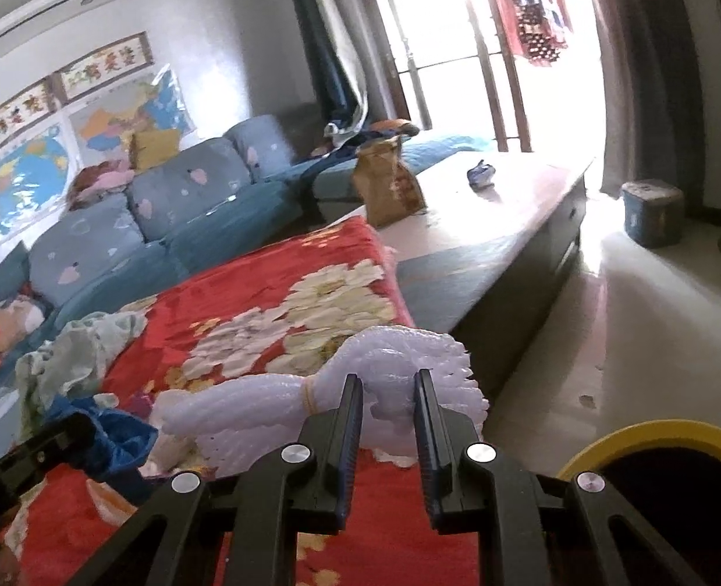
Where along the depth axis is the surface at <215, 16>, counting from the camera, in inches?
94
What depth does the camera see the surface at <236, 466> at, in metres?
0.15
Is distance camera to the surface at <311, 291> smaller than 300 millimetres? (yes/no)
No.
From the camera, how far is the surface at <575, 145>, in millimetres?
2005
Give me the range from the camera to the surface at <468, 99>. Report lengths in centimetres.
222
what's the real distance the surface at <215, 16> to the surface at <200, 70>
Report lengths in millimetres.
609
